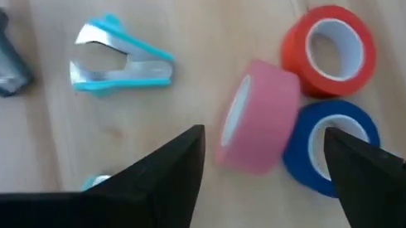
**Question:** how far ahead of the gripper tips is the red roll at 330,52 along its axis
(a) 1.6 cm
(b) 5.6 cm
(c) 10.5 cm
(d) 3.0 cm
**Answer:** c

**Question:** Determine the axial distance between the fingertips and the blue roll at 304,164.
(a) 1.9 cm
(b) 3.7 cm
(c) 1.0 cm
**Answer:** b

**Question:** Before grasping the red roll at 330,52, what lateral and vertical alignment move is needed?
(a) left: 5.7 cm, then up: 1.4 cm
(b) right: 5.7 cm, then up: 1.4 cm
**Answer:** b

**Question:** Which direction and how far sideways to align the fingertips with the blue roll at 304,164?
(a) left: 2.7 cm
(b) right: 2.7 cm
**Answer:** b

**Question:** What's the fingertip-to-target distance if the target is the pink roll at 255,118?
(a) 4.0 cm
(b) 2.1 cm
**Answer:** b

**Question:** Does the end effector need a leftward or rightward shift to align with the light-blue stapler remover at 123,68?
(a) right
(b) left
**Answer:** b

